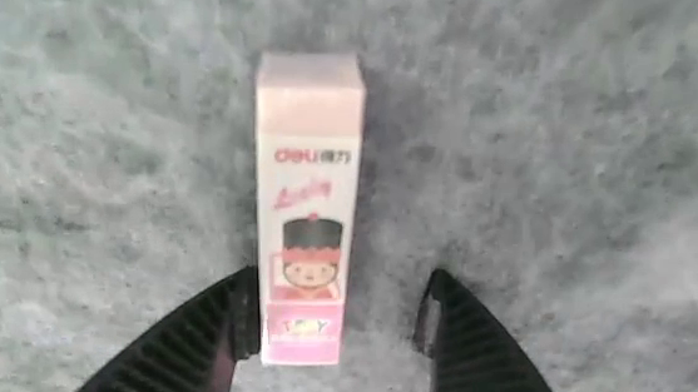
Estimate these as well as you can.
Along the camera's viewing axis, the grey mat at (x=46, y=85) is 9.9 cm out.
From the image, the width of the pink eraser is estimated at 1.5 cm.
The direct distance between the grey mat and the pink eraser at (x=310, y=201) works out to 5.1 cm.
